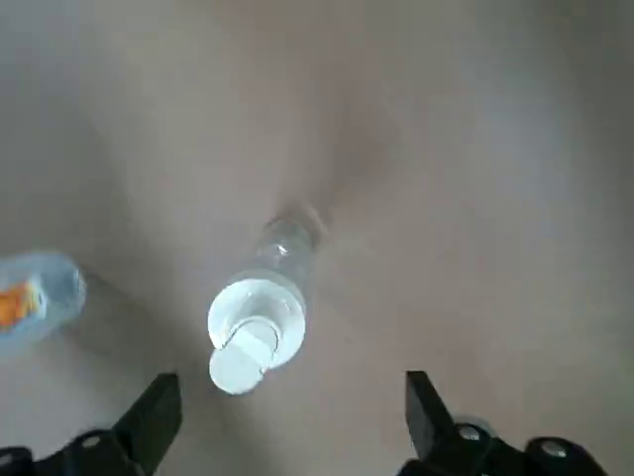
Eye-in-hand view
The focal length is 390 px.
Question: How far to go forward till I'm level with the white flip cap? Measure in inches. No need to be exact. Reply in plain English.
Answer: The white flip cap is 2 in ahead.

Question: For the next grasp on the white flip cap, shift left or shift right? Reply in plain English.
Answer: Left, as far as I can tell.

